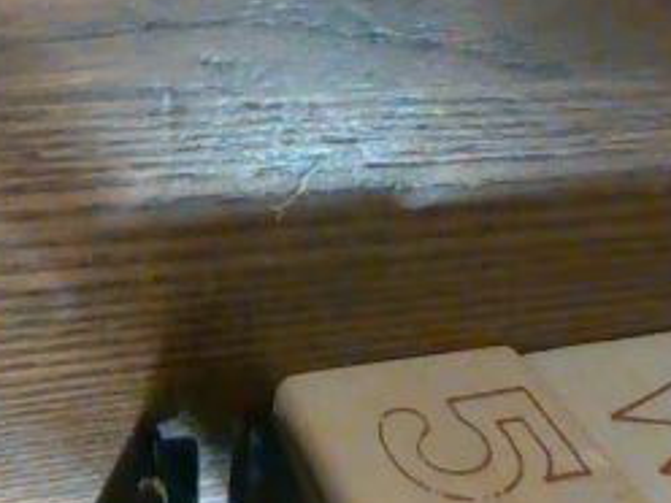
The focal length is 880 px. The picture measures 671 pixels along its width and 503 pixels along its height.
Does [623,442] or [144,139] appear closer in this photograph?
[144,139]

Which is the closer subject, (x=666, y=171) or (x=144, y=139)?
(x=144, y=139)

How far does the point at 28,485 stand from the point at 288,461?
2.9 cm

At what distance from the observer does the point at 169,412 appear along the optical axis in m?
0.094

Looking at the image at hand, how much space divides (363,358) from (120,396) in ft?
0.089

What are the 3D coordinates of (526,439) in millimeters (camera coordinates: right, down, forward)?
(18, 18, 94)

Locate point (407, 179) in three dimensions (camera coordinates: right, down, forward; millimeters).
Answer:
(7, -7, 89)

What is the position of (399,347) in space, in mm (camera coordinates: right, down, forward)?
(6, 10, 102)

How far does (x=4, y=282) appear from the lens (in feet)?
0.252

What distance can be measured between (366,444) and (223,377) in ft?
0.053

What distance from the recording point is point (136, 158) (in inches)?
2.96

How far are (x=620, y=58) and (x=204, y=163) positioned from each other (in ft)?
0.140

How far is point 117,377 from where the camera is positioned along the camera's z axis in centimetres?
8.8

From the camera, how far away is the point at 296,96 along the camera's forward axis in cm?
7.8

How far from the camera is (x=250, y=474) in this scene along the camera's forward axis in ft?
0.275

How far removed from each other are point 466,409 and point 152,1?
0.176 feet

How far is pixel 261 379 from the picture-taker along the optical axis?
0.313ft

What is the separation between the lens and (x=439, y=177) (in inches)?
3.54

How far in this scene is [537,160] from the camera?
0.094 m

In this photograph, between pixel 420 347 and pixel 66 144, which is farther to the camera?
pixel 420 347

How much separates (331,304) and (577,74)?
1.31 inches
